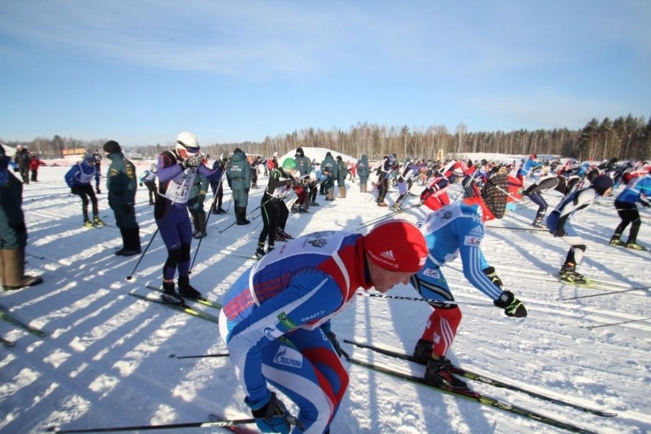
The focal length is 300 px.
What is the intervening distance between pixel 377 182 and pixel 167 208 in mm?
11510

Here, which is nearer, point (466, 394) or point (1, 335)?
point (466, 394)

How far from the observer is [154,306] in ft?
13.4

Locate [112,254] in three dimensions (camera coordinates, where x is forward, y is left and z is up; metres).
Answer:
(6.16, 4.38, -0.77)

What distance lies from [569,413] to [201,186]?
8.10m

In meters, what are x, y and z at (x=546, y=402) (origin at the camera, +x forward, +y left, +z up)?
(2.68, -1.97, -1.66)

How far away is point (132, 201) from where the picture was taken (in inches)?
239

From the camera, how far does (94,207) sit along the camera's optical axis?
330 inches

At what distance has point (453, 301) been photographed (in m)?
2.89

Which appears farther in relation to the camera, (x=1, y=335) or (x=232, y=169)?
(x=232, y=169)

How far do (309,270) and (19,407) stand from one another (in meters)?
2.83

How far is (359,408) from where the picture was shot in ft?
8.36

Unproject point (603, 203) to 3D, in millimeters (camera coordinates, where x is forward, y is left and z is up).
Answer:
(14352, -13317, 663)

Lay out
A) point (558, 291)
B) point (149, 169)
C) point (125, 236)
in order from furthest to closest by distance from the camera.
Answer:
point (149, 169) > point (125, 236) > point (558, 291)

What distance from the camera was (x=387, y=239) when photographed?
1.51 meters

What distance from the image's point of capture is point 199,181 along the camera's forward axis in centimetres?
787

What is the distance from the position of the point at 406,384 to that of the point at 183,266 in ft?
10.9

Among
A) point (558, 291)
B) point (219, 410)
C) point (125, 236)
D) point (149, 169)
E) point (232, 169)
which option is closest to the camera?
point (219, 410)

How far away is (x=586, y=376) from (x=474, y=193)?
2133 millimetres

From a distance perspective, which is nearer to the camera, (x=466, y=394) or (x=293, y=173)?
(x=466, y=394)

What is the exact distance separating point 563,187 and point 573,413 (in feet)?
40.1

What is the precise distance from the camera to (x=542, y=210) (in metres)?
9.43

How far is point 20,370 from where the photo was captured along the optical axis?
2.79m
